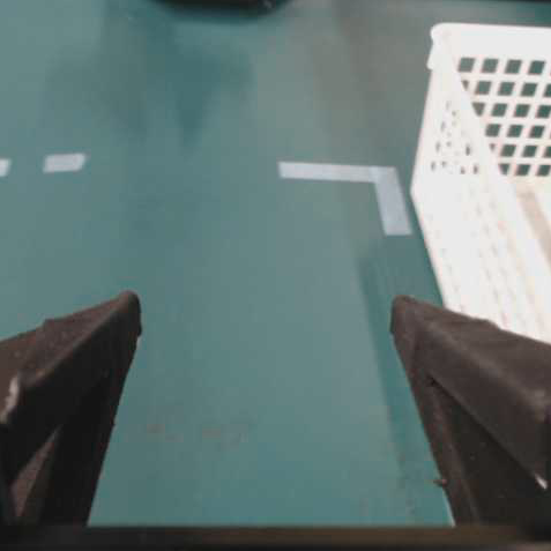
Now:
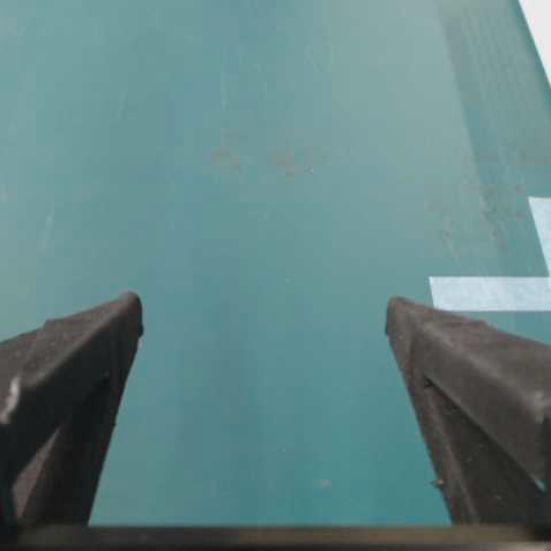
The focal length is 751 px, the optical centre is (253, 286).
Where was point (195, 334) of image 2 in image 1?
out of view
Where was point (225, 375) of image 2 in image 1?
out of view
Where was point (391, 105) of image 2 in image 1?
[311, 366]
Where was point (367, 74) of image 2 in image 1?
[290, 332]
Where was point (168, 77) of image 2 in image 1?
hidden
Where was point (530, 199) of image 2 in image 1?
hidden
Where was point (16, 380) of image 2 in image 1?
on the gripper
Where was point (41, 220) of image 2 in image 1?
out of view
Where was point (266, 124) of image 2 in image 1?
[197, 394]
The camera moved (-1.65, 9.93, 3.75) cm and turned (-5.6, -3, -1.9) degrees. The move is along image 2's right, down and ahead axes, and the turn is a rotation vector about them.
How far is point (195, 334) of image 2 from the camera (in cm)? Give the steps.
Match in image 1: out of view, so can't triangulate
Depth ~ 30.1 cm
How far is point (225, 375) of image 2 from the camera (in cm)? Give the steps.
Match in image 1: out of view, so can't triangulate
Depth ~ 29.0 cm
